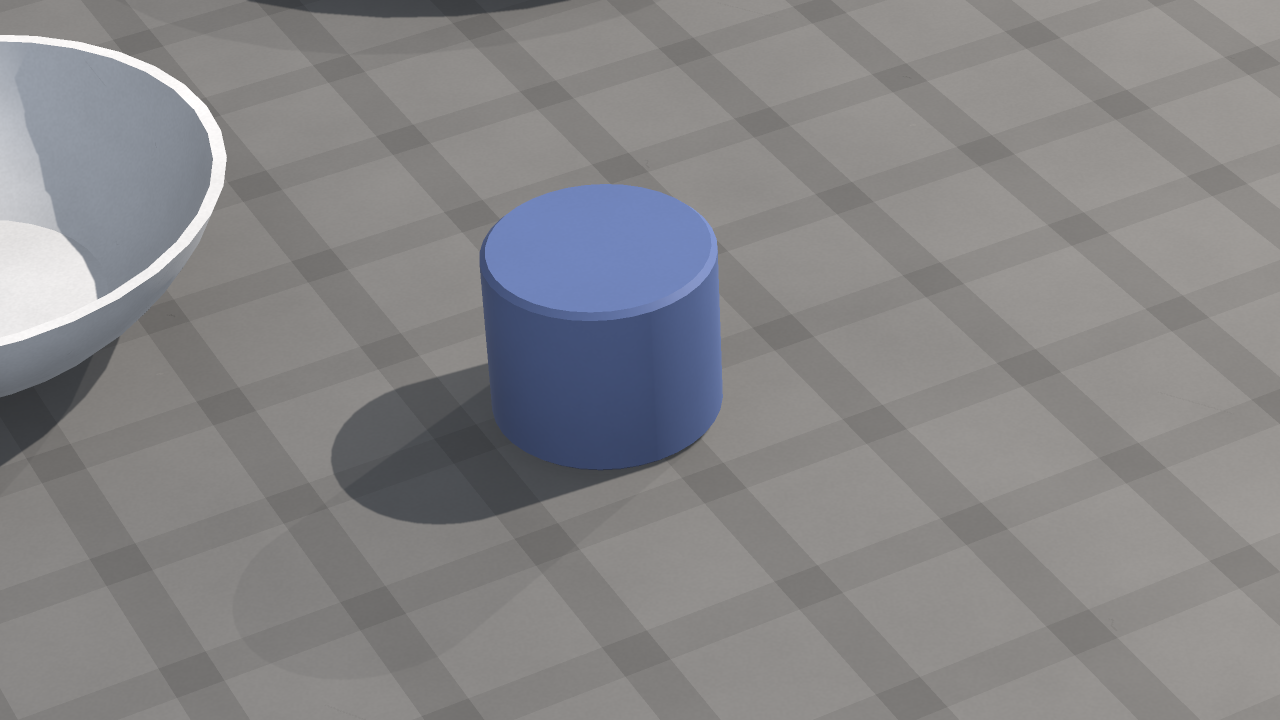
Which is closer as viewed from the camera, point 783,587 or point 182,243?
point 783,587

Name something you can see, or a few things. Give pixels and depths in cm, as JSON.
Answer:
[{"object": "cylinder", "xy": [602, 326], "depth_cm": 65.7}]

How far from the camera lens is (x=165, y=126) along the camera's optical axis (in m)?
0.74

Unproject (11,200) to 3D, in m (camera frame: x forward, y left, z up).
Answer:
(0.760, 0.145, 0.037)

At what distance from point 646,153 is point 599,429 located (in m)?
0.12

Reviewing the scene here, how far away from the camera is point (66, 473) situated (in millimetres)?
688

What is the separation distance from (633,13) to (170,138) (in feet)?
0.47

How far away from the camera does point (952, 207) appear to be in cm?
75.4

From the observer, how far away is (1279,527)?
2.154ft

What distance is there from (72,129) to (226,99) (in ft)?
0.18

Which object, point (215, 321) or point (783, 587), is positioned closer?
point (783, 587)

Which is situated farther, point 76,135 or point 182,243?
point 76,135

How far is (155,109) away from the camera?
2.448 feet

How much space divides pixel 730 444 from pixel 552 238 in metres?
0.06

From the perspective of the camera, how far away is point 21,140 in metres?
0.76

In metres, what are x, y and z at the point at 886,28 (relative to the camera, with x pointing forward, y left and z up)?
(0.819, -0.061, 0.083)

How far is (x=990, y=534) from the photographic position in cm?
65.9

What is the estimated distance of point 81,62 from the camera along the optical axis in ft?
2.49
